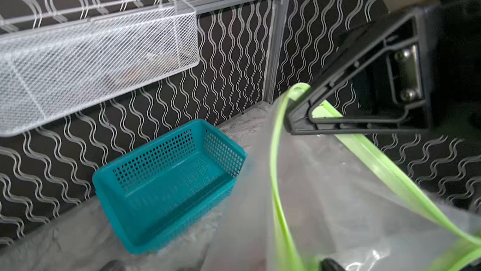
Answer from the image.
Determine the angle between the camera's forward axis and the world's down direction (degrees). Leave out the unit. 51
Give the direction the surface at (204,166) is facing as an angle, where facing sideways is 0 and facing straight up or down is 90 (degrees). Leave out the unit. 89
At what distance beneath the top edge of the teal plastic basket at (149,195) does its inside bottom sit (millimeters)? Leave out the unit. 103
